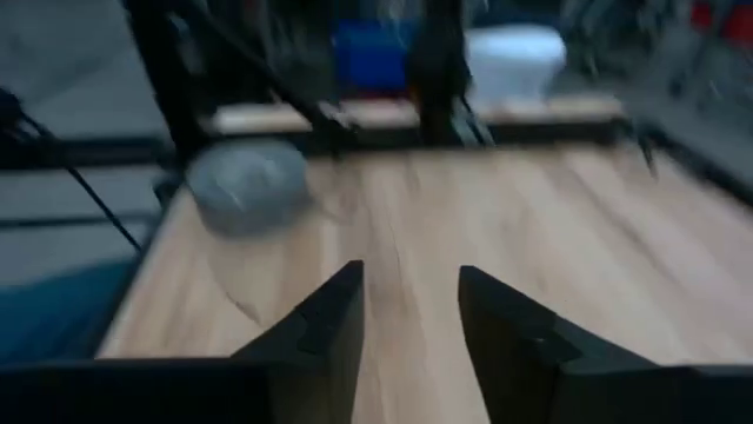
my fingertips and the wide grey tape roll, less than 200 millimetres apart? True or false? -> false
